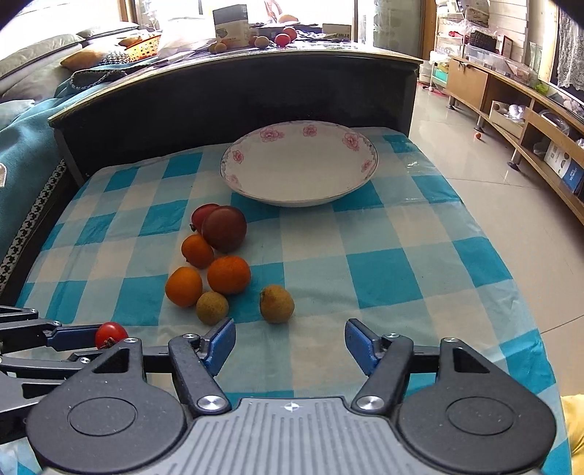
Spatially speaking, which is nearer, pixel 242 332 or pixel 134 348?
pixel 134 348

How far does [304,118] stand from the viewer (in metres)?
0.357

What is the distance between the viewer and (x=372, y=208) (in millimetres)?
261

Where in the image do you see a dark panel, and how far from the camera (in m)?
[219, 99], 0.323 m

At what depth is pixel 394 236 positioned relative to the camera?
0.774 ft

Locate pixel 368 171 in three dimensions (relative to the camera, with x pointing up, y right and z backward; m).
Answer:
(0.088, 0.077, -0.260)

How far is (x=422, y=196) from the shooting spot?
10.60 inches

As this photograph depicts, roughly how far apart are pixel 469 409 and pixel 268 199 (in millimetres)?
218

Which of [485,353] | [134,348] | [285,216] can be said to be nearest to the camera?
[134,348]

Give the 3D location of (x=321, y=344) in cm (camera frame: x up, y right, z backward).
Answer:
(-6.0, 1.9, -17.9)

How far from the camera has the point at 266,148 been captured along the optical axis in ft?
1.074

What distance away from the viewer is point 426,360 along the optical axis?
0.080 m

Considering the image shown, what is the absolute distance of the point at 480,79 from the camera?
93.1cm

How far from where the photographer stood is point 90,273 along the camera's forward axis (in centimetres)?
23.2

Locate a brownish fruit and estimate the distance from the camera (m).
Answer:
[276, 304], 0.180 m

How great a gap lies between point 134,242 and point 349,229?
0.741 ft

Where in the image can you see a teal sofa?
(22,146)

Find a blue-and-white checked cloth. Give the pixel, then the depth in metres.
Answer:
(383,274), 0.211 metres

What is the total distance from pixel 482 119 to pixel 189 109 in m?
1.491

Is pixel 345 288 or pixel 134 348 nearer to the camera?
pixel 134 348

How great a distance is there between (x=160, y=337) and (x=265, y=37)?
459 millimetres
